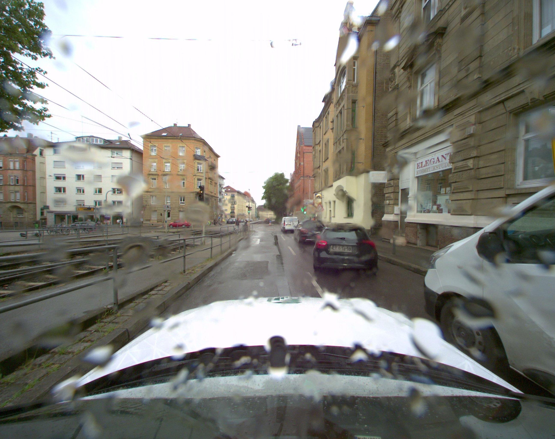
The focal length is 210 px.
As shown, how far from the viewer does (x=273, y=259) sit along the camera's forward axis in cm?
802

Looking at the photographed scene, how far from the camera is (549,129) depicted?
3034 millimetres

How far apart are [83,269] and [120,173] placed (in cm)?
4921

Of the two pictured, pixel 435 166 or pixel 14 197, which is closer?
pixel 435 166

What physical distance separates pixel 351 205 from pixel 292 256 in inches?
457

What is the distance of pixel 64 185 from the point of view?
4530cm

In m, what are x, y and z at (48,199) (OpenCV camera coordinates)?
(-50.87, -4.08, 45.28)

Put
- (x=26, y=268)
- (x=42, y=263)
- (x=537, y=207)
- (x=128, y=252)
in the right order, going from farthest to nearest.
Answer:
(x=128, y=252)
(x=42, y=263)
(x=26, y=268)
(x=537, y=207)

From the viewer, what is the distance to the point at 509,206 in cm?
173

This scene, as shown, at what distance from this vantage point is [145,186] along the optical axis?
46005 millimetres

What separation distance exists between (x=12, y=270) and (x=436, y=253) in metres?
11.4

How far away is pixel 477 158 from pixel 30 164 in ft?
237

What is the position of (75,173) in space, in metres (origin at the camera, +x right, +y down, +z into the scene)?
(-44.99, -9.66, 45.36)

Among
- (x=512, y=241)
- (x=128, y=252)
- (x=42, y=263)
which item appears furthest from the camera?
(x=128, y=252)

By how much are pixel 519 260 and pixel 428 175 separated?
987cm

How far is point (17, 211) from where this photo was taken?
45.3 metres

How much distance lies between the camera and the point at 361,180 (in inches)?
604

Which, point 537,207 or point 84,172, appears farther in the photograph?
point 84,172

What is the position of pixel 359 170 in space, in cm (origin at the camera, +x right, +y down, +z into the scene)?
(591, -355, 1575)

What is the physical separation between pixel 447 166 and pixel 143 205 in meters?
53.1

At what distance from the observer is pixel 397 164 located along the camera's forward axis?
36.0 feet

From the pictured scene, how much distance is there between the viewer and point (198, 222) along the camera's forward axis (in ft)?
157

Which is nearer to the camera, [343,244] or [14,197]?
[343,244]
